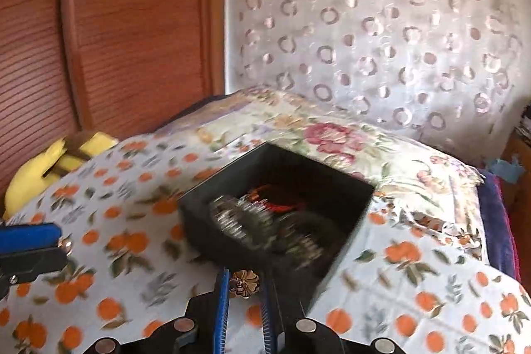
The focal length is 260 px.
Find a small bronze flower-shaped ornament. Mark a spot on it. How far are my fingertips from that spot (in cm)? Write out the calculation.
Where the fingertips would meet: at (246, 283), depth ≈ 12.9 cm
Small bronze flower-shaped ornament: at (245, 283), depth ≈ 12.6 cm
Ahead = object depth − fingertip depth = 12.6 − 12.9 = -0.3 cm
Right of the fingertips ≈ -0.1 cm
Down from the fingertips ≈ -0.1 cm
Distance = √(ahead² + right² + down²) = √((-0.3)² + (-0.1)² + (-0.1)²) = 0.3 cm
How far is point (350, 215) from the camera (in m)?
0.234
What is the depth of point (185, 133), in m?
0.855
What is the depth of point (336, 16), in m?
1.372
